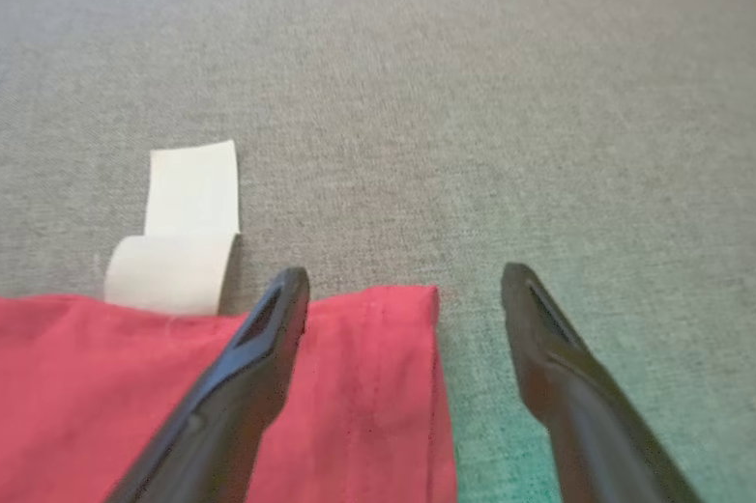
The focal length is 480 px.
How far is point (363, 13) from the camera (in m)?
0.199
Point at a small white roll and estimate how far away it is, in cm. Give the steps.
Location: (167, 267)
Opposite edges: (106, 273), (225, 273)
Span in the image = 225 − 106 = 119 px
Actual span ≈ 3.0 cm
Depth = focal length × actual span ÷ span in the image = 480 × 3.0 ÷ 119 = 12.1 cm
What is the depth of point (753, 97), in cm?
18.6
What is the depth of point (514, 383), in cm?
11.8
